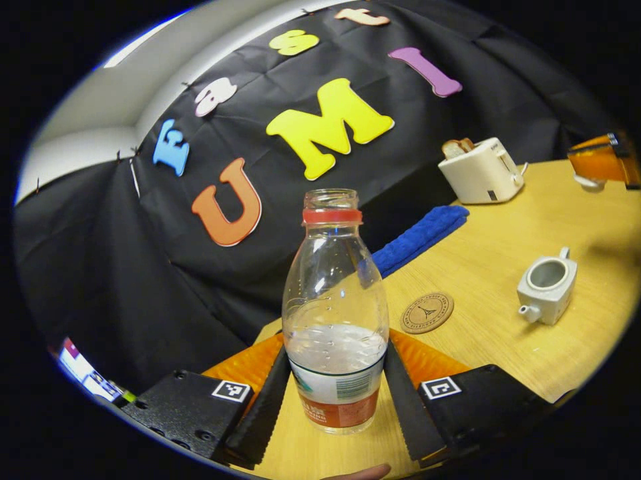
<question>am i right that the spot at (431, 207) is further from camera than the spot at (215, 177)
Write 1 for yes and 0 for no.</question>
<answer>0</answer>
<question>Work out which of the spot at (180, 201) and the spot at (456, 297) is closer to the camera.</question>
<answer>The spot at (456, 297)</answer>
<question>Is it more than 700 millimetres from the camera to the spot at (433, 153)? Write 1 for yes and 0 for no.</question>
<answer>0</answer>
<question>Can you tell how far the spot at (390, 233) is from the camera, in millimeters? No need to be exact.</question>
<answer>606 millimetres</answer>
<question>distance the spot at (215, 177) and the spot at (431, 207)
Report lengths in millimeters. No need to be exact.</question>
<answer>753 millimetres</answer>
<question>How far are the spot at (232, 331) and the spot at (390, 233) from each other, in millimeters? No need to be exact.</question>
<answer>708 millimetres</answer>
